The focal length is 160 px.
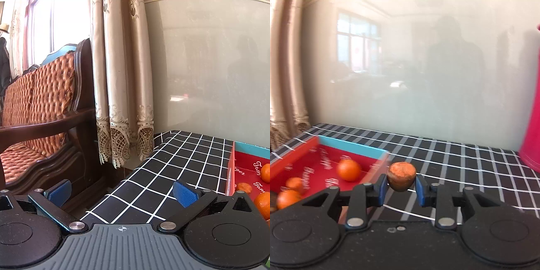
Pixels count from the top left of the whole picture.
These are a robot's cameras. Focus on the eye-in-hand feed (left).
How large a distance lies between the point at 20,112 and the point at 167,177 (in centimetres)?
110.9

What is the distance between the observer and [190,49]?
446 mm

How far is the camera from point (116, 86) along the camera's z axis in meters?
0.461

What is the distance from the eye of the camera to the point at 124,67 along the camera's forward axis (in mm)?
461

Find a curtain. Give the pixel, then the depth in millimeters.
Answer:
[122,83], 471 millimeters

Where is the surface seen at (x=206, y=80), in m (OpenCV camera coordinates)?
(0.239, -0.182, 0.454)

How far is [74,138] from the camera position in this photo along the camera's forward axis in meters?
0.575

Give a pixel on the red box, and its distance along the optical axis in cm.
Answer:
(231, 174), 17.6 cm

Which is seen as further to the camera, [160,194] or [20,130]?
[20,130]

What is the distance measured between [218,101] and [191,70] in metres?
0.138

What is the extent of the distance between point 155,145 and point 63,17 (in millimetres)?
1113

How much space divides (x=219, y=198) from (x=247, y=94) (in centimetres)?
46.6

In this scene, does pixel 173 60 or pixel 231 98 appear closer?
pixel 231 98

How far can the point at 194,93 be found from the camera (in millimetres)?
490

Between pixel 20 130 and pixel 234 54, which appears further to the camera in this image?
pixel 234 54

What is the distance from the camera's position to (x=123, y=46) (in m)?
0.437

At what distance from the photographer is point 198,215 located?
0.067 metres

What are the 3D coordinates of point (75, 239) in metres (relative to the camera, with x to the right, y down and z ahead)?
(-0.022, 0.040, 0.047)

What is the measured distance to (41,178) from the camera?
45.3cm
